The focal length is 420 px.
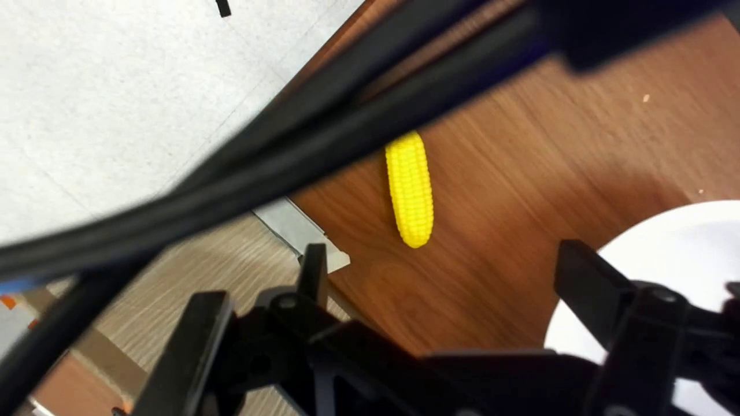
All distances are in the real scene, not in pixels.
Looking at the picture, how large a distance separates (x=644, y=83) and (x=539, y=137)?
82 millimetres

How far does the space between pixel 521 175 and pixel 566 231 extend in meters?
0.057

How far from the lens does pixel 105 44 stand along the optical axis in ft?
3.307

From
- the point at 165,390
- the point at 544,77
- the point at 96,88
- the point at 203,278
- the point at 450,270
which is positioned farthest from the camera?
the point at 96,88

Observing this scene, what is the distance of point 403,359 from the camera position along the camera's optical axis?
0.285 ft

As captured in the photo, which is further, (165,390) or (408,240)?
(408,240)

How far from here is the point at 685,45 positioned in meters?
0.301

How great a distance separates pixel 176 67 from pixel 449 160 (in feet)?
3.036

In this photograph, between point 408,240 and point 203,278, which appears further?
point 408,240

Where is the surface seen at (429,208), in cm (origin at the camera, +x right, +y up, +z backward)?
(4.1, 0.1, -30.1)

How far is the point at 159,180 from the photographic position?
107.9cm

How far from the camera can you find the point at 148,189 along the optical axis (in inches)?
42.63

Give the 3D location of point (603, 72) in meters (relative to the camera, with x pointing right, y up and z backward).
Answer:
(0.167, 0.099, -0.306)

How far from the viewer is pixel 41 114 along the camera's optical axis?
3.436 feet

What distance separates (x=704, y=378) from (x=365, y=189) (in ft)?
0.787

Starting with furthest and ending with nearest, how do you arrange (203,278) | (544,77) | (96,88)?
(96,88)
(544,77)
(203,278)

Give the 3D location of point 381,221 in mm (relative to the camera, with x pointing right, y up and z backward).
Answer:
(8, -9, -333)

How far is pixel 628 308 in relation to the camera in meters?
0.113

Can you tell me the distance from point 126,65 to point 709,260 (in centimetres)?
115.9

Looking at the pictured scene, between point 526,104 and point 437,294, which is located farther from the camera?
point 437,294

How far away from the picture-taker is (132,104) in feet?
3.406

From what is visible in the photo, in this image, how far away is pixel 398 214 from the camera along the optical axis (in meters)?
0.305

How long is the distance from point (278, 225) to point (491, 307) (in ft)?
0.602
